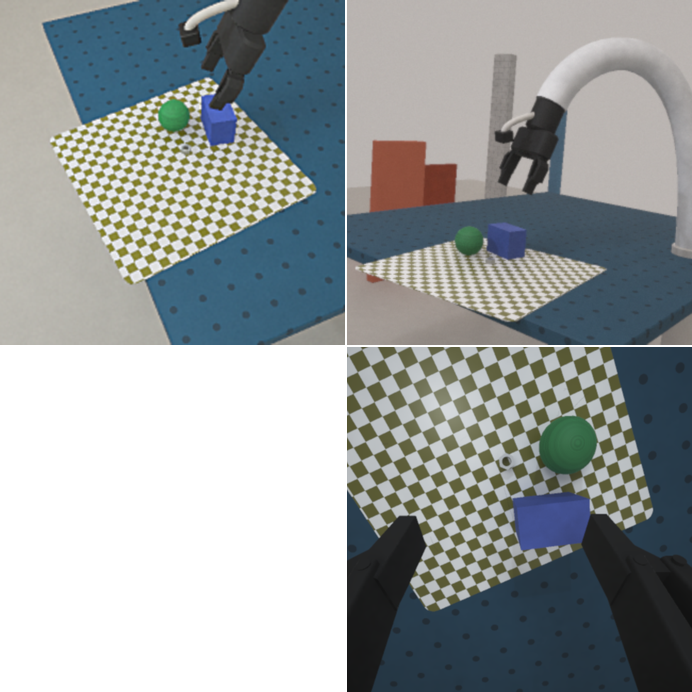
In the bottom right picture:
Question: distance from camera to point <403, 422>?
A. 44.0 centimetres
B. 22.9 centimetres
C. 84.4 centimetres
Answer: B

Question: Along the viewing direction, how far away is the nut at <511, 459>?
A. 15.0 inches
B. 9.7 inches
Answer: B

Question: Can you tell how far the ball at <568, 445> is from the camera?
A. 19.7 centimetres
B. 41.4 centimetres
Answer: A

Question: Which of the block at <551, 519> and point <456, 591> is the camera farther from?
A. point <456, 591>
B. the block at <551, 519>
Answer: A

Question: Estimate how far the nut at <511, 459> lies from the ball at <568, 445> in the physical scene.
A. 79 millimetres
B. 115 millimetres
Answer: A

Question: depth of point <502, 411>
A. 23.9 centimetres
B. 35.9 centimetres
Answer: A

